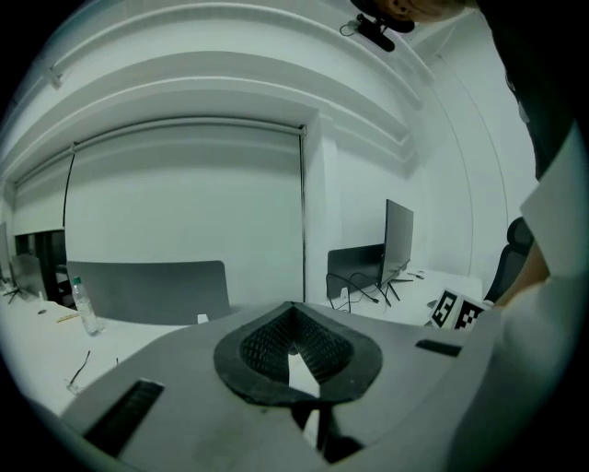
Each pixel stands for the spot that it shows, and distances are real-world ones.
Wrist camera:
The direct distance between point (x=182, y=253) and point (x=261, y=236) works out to 43.0 cm.
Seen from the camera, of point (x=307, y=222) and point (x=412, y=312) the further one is point (x=307, y=222).
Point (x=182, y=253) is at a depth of 59.6 cm.
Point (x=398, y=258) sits 62.4 cm from the camera.
